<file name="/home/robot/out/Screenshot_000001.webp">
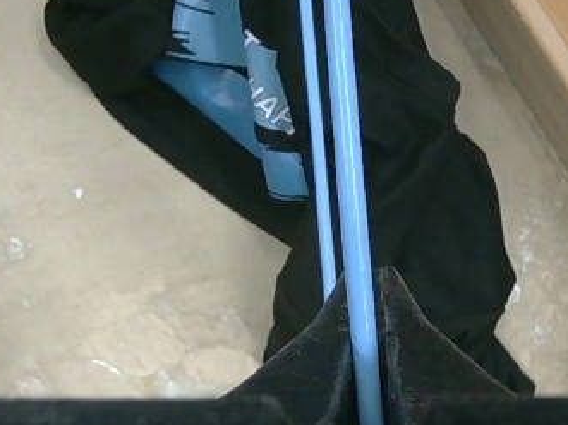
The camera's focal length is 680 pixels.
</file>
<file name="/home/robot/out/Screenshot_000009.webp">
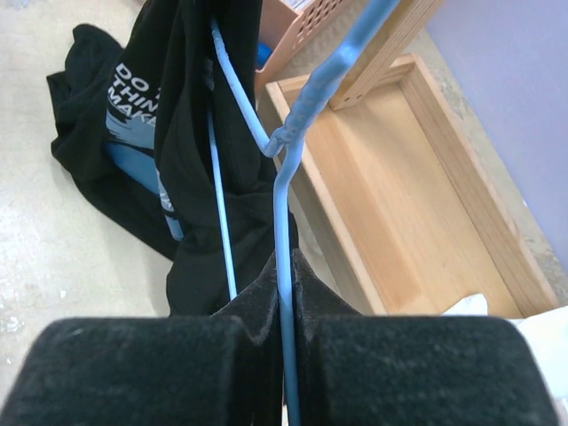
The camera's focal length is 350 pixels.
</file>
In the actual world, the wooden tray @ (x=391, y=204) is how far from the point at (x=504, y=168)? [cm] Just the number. 22
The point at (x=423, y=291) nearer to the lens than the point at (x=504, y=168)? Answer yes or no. yes
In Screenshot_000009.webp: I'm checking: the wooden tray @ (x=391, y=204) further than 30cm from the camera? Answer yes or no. yes
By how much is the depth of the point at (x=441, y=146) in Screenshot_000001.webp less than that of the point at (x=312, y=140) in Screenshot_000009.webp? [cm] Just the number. 10
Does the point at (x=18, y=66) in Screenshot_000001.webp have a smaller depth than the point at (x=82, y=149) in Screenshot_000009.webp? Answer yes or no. no
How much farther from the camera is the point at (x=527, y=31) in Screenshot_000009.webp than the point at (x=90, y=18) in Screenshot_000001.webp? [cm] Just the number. 9
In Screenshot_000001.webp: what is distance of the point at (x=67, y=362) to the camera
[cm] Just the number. 39
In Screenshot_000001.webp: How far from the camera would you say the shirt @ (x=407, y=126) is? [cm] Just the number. 34
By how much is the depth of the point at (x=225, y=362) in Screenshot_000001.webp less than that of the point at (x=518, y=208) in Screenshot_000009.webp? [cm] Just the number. 12
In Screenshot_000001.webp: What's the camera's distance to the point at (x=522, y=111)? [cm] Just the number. 42
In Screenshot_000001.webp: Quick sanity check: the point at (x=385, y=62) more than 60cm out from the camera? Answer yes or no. no
